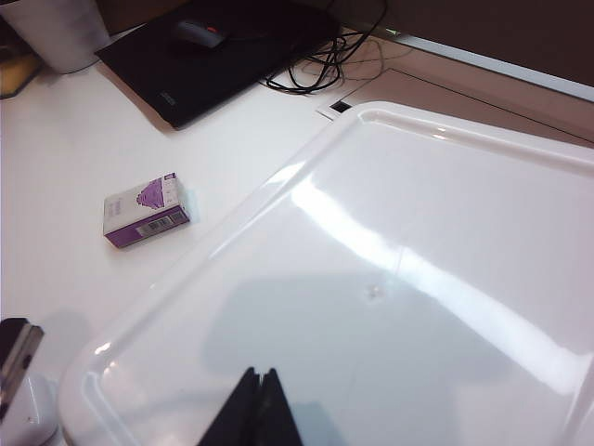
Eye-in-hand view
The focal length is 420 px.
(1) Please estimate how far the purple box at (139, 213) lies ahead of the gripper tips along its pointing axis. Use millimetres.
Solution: 276 mm
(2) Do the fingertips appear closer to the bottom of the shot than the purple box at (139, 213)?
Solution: yes
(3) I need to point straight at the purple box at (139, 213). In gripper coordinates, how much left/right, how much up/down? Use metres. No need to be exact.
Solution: 0.15 m to the left, 0.12 m down
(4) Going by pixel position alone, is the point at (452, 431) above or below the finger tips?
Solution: below
